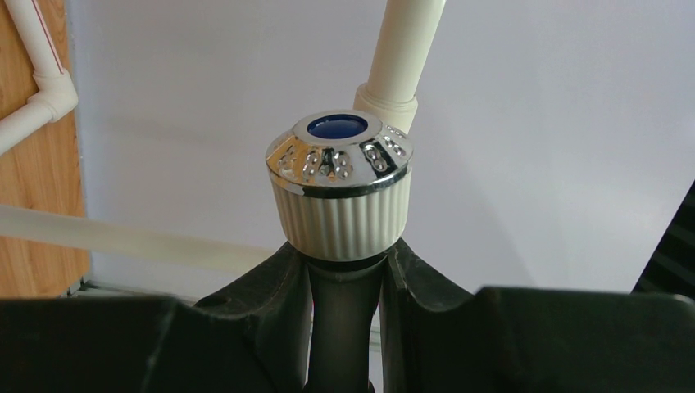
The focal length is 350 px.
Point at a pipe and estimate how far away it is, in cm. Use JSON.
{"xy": [384, 97], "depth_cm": 17.3}
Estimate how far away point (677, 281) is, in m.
1.207
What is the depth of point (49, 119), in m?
0.411
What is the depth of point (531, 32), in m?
0.471
